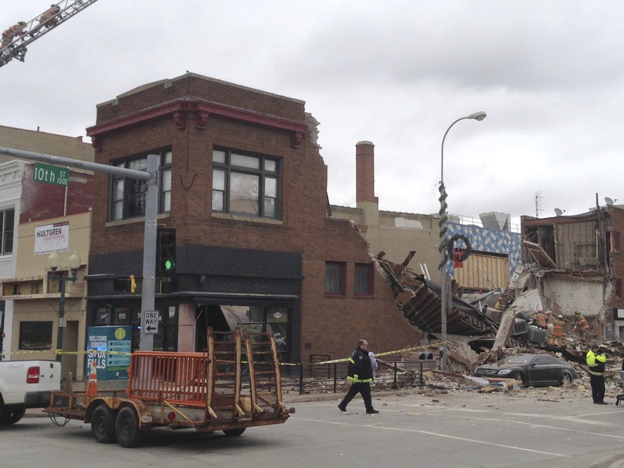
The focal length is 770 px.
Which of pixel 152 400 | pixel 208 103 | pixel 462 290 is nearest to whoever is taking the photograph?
pixel 152 400

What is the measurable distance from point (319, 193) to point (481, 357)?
8739 mm

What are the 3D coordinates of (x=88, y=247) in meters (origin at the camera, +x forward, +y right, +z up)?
(28.11, -8.13, -0.48)

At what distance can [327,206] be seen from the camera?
95.5 feet

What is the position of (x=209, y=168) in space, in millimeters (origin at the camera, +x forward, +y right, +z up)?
(25087, -3333, 2142)

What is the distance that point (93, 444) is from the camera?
43.0 feet

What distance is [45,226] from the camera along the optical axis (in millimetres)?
30265

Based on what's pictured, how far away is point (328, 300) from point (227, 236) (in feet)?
15.5

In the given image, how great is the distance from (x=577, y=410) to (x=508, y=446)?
7.13 meters

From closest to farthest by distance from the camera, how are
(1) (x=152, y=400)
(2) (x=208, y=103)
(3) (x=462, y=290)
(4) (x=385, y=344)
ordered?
(1) (x=152, y=400)
(2) (x=208, y=103)
(4) (x=385, y=344)
(3) (x=462, y=290)

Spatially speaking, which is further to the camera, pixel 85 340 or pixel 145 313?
pixel 85 340

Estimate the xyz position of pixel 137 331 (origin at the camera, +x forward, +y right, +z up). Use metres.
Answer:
(26.76, -6.05, -3.39)

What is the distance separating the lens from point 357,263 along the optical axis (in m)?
29.0

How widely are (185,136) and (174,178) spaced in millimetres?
1407

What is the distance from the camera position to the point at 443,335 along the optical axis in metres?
25.2

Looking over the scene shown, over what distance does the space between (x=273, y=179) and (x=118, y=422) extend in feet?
49.6

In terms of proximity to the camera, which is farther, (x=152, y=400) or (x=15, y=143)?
(x=15, y=143)

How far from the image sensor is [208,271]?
24721 mm

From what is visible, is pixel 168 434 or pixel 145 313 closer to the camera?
pixel 168 434

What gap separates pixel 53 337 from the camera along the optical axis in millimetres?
29263

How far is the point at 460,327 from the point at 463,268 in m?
16.3

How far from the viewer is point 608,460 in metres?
12.2

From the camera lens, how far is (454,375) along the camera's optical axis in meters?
25.9
